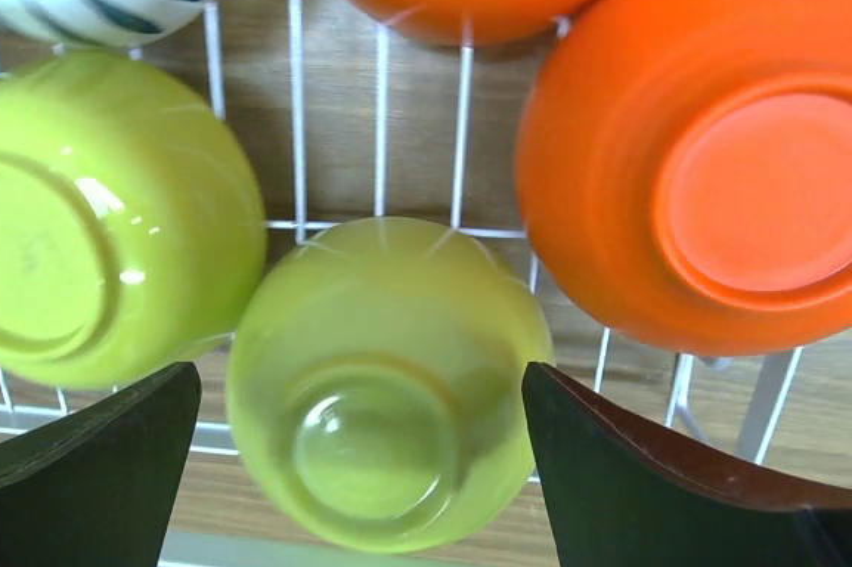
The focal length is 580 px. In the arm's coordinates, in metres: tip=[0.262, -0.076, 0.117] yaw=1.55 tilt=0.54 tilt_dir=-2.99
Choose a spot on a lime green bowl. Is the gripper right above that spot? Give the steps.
Lime green bowl: at (387, 340)
Where the gripper would land: (358, 376)
Error right in the picture ≈ 0.008 m
Error up in the picture ≈ 0.010 m
Picture right, in the arm's axes = (cos(yaw), sin(yaw)) = (cos(1.55), sin(1.55)) = (0.021, 1.000)
Picture up, in the arm's axes = (-sin(yaw), cos(yaw)) = (-1.000, 0.021)
Move = error right × picture right + error up × picture up = 0.008 × (0.021, 1.000) + 0.010 × (-1.000, 0.021) = (-0.010, 0.008) m
New position = tip + move = (0.262, -0.076) + (-0.010, 0.008) = (0.252, -0.068) m
Length of the move = √((-0.010)² + 0.008²) = 0.013 m
Lined up (within 0.02 m)? 0.013 < 0.02, so yes
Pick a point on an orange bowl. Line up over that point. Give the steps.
Orange bowl: at (685, 135)
Where the gripper would land: (358, 376)
Error right in the picture ≈ 0.069 m
Error up in the picture ≈ 0.060 m
Picture right, in the arm's axes = (cos(yaw), sin(yaw)) = (cos(1.55), sin(1.55)) = (0.021, 1.000)
Picture up, in the arm's axes = (-sin(yaw), cos(yaw)) = (-1.000, 0.021)
Move = error right × picture right + error up × picture up = 0.069 × (0.021, 1.000) + 0.060 × (-1.000, 0.021) = (-0.059, 0.070) m
New position = tip + move = (0.262, -0.076) + (-0.059, 0.070) = (0.203, -0.006) m
Length of the move = √((-0.059)² + 0.070²) = 0.092 m
Already lined up (within 0.02 m)? 0.092 ≥ 0.02, so no
